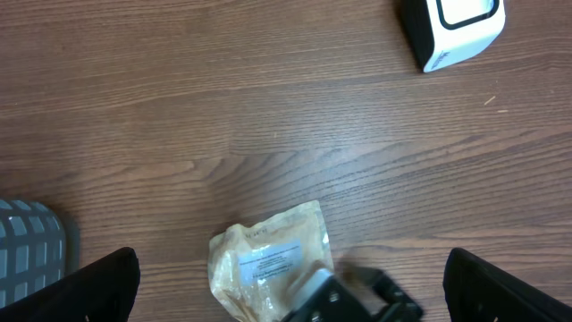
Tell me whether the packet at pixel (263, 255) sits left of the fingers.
yes
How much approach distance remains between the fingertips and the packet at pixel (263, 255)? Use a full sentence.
In the gripper's forward direction, the gap from the tips to the packet at pixel (263, 255) measures 0.176m.
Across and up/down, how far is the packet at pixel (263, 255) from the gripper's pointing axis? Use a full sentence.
The sideways and vertical offset from the gripper's axis to the packet at pixel (263, 255) is 0.027m left and 0.165m down.
